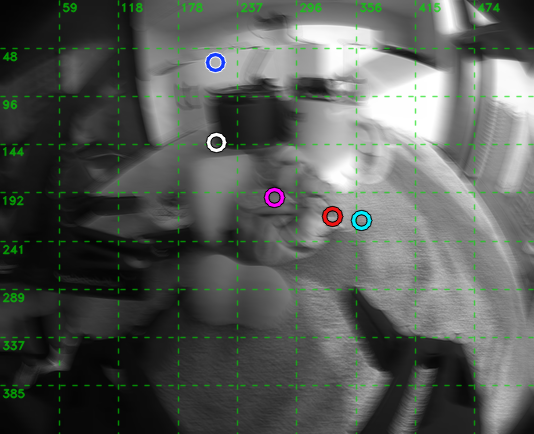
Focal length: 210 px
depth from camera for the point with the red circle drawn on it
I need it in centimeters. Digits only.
13.1
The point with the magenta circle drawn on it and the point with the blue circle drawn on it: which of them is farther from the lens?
point with the blue circle drawn on it
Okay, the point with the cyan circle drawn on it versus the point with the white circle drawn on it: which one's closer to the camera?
point with the cyan circle drawn on it
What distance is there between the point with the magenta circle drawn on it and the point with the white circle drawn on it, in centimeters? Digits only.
14.6
